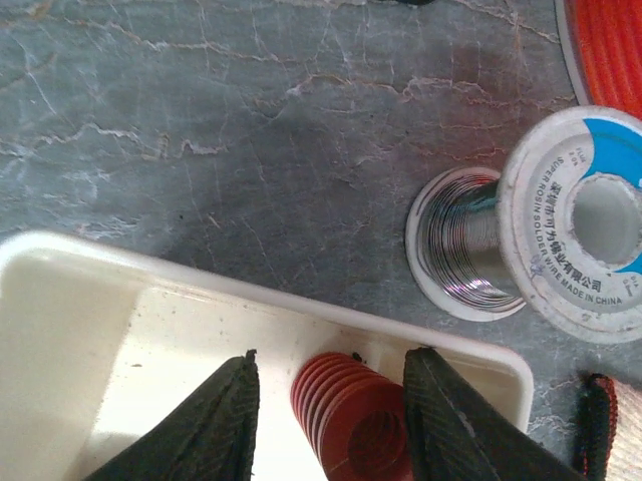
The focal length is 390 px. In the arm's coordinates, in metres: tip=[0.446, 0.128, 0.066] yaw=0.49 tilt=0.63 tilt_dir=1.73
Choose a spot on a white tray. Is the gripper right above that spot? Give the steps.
White tray: at (121, 330)
Where the gripper would land: (294, 346)
Offset right in the picture ≈ -0.056 m
Offset up in the picture ≈ 0.007 m
Picture right, in the arm's axes = (cos(yaw), sin(yaw)) = (cos(0.49), sin(0.49)) = (0.882, 0.471)
Picture up, in the arm's axes = (-sin(yaw), cos(yaw)) = (-0.471, 0.882)
Move = offset right × picture right + offset up × picture up = -0.056 × (0.882, 0.471) + 0.007 × (-0.471, 0.882) = (-0.053, -0.020) m
New position = tip + move = (0.446, 0.128) + (-0.053, -0.020) = (0.393, 0.108) m
Distance to move = √((-0.053)² + (-0.020)²) = 0.057 m
Lined up (within 0.02 m)? 0.057 ≥ 0.02, so no
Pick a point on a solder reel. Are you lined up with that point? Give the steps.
Solder reel: at (542, 235)
Where the gripper would land: (294, 346)
Offset right in the picture ≈ 0.055 m
Offset up in the picture ≈ 0.033 m
Picture right, in the arm's axes = (cos(yaw), sin(yaw)) = (cos(0.49), sin(0.49)) = (0.882, 0.471)
Picture up, in the arm's axes = (-sin(yaw), cos(yaw)) = (-0.471, 0.882)
Move = offset right × picture right + offset up × picture up = 0.055 × (0.882, 0.471) + 0.033 × (-0.471, 0.882) = (0.033, 0.055) m
New position = tip + move = (0.446, 0.128) + (0.033, 0.055) = (0.479, 0.183) m
Distance to move = √(0.033² + 0.055²) = 0.064 m
Lined up (within 0.02 m)? 0.064 ≥ 0.02, so no
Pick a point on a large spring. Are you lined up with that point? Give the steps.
Large spring: at (352, 420)
Where the gripper would land: (294, 346)
Offset right in the picture ≈ 0.007 m
Offset up in the picture ≈ -0.010 m
Picture right, in the arm's axes = (cos(yaw), sin(yaw)) = (cos(0.49), sin(0.49)) = (0.882, 0.471)
Picture up, in the arm's axes = (-sin(yaw), cos(yaw)) = (-0.471, 0.882)
Move = offset right × picture right + offset up × picture up = 0.007 × (0.882, 0.471) + (-0.010) × (-0.471, 0.882) = (0.011, -0.006) m
New position = tip + move = (0.446, 0.128) + (0.011, -0.006) = (0.457, 0.122) m
Distance to move = √(0.011² + (-0.006)²) = 0.013 m
Lined up (within 0.02 m)? 0.013 < 0.02, so yes
